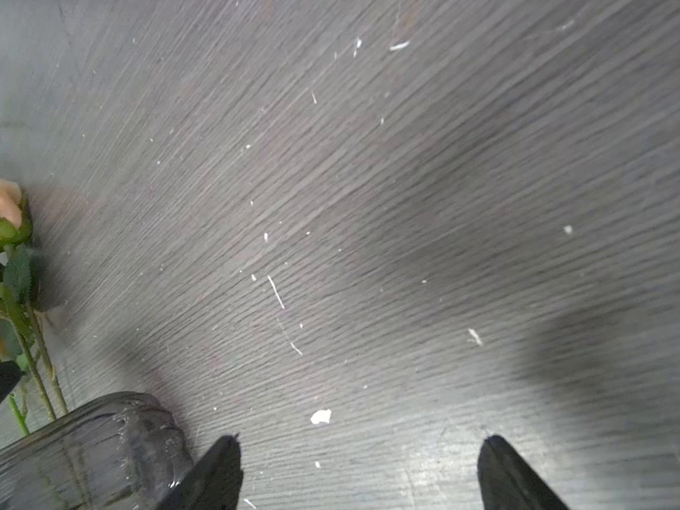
(1) Please say distance from gripper finger tip until the vase at pixel (54,501).
Solution: 180 mm
